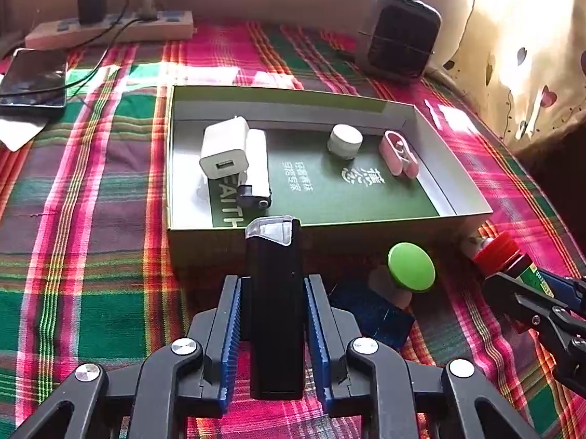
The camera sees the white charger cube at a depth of 20.9 cm.
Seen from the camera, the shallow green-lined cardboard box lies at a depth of 17.0 cm.
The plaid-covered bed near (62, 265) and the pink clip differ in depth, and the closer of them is the plaid-covered bed.
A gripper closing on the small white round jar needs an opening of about 2.7 cm.
